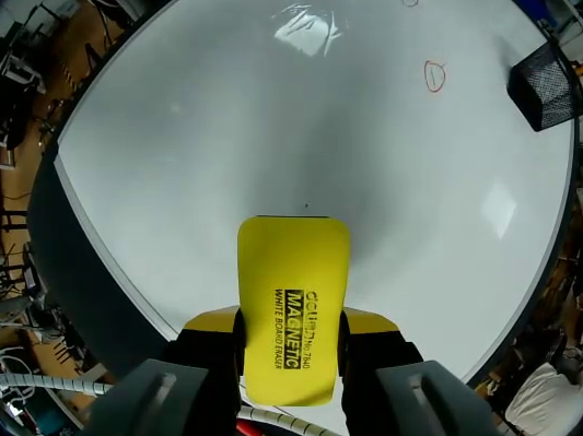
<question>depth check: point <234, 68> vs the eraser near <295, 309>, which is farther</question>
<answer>point <234, 68></answer>
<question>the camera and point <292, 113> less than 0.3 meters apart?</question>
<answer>Yes.</answer>
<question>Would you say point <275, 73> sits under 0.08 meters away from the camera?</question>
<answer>No.</answer>
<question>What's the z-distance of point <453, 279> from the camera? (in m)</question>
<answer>0.159</answer>
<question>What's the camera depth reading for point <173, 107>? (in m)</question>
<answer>0.167</answer>
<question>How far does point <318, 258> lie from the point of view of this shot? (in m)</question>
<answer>0.091</answer>
